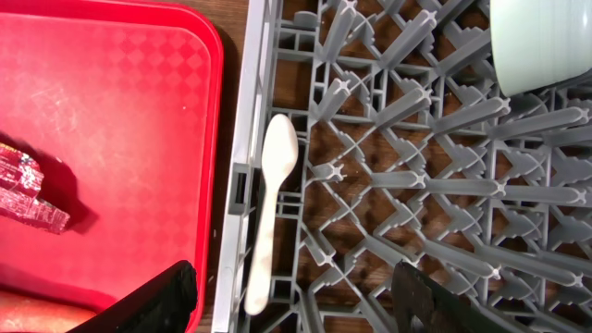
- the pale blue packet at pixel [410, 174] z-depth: No pale blue packet in view.
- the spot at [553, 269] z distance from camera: 19.9 cm.
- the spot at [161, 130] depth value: 27.0 cm.
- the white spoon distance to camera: 23.5 cm.
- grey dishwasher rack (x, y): [416, 186]
